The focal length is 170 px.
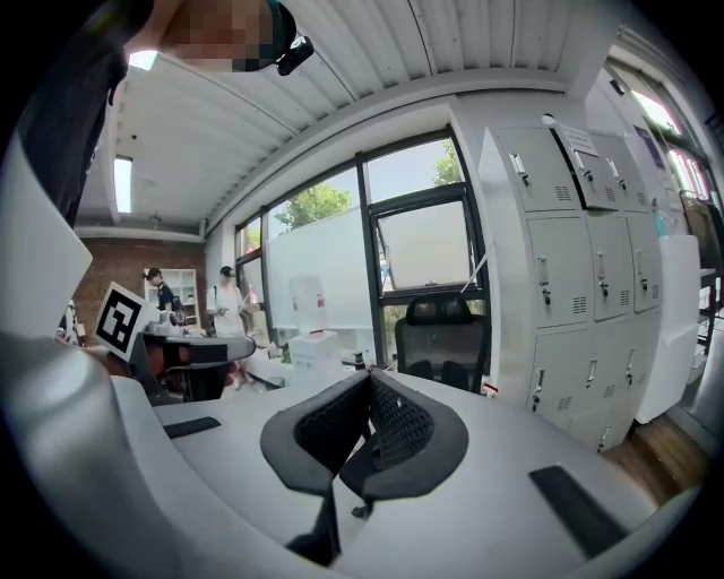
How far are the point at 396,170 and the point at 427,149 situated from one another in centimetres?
35.9

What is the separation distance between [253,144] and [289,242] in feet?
4.181

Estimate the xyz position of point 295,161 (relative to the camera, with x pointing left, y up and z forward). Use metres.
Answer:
(0.789, 1.399, 1.548)

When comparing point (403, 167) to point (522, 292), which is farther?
point (403, 167)

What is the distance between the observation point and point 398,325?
1.001m

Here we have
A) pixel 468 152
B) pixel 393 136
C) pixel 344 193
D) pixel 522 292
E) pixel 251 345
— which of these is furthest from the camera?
pixel 344 193

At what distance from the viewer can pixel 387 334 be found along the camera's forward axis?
1.573m

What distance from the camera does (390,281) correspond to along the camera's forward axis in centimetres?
171.9

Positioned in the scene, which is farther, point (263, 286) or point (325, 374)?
point (263, 286)

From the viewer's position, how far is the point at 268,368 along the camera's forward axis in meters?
1.888

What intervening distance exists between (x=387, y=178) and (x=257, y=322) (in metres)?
2.829

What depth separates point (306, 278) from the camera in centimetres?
123.4

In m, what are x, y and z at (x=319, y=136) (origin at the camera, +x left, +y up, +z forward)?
(0.467, 1.483, 1.311)

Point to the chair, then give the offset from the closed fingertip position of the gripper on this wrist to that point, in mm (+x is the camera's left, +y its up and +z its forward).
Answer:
(441, 335), offset (-406, -203, 749)

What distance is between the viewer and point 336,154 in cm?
149.5

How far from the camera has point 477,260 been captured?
44.63 inches

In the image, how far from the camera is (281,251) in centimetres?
213.8

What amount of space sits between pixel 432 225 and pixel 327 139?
1.348m
